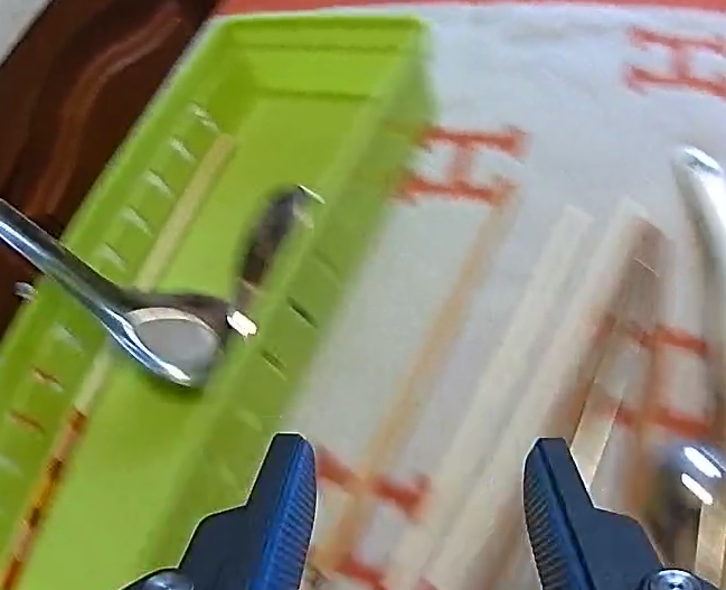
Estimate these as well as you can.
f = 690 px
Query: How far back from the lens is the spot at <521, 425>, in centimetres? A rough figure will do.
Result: 22 centimetres.
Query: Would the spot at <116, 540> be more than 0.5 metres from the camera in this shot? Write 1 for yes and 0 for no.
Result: 0
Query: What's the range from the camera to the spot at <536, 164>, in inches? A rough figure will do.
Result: 11 inches.
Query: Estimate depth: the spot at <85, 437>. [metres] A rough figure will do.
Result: 0.28 metres.
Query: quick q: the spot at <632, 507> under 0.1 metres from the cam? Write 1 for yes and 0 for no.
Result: 0
